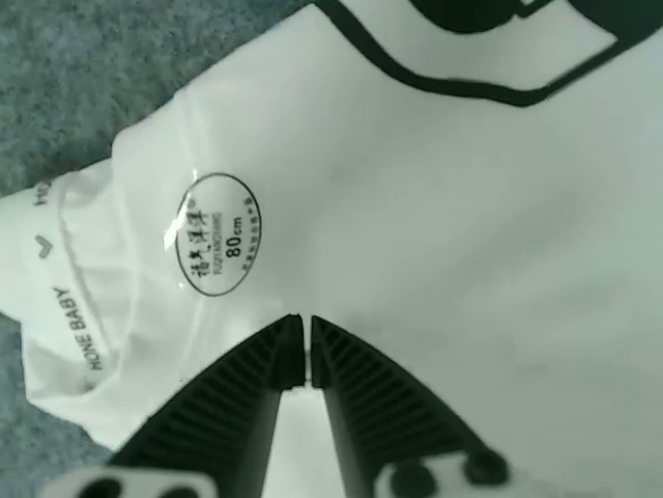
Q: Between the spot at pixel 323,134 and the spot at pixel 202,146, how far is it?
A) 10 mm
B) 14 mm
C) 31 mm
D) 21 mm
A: C) 31 mm
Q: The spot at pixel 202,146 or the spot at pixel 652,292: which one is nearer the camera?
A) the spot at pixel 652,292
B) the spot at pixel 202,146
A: B) the spot at pixel 202,146
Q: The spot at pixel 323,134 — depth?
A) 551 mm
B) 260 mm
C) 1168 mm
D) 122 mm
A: D) 122 mm
